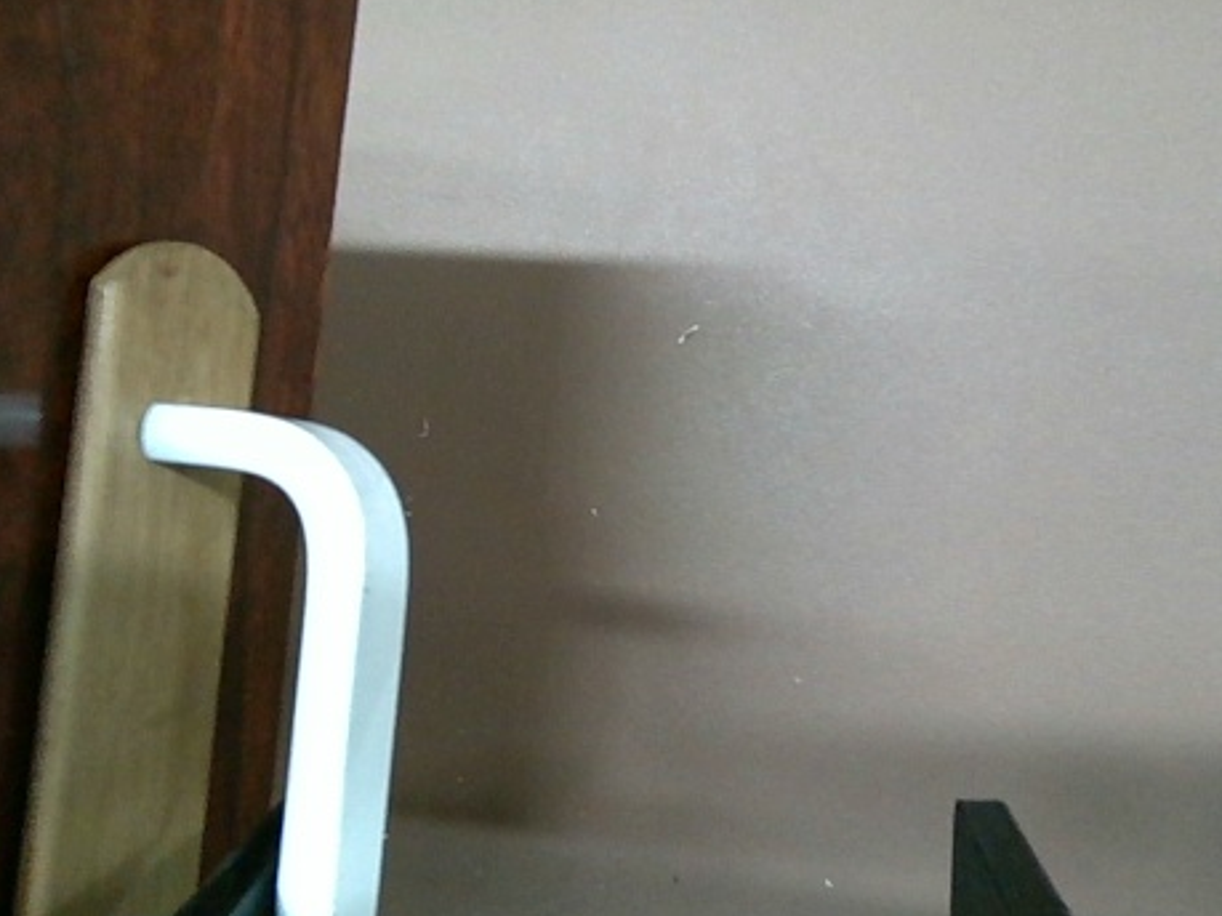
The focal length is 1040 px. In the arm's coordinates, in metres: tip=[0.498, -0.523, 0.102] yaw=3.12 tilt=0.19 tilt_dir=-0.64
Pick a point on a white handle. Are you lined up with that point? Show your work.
White handle: pixel (342, 491)
Going straight down, the gripper lands at: (749, 684)
Gap right in the picture ≈ -0.025 m
Gap up in the picture ≈ 0.055 m
Picture right, in the arm's axes = (cos(yaw), sin(yaw)) = (cos(3.12), sin(3.12)) = (-1.000, 0.022)
Picture up, in the arm's axes = (-sin(yaw), cos(yaw)) = (-0.022, -1.000)
Move = gap right × picture right + gap up × picture up = -0.025 × (-1.000, 0.022) + 0.055 × (-0.022, -1.000) = (0.024, -0.056) m
Target = tip + move = (0.498, -0.523) + (0.024, -0.056) = (0.522, -0.579) m
Length of the move = √(0.024² + (-0.056)²) = 0.061 m
Lined up (within 0.02 m)? 0.061 ≥ 0.02, so no
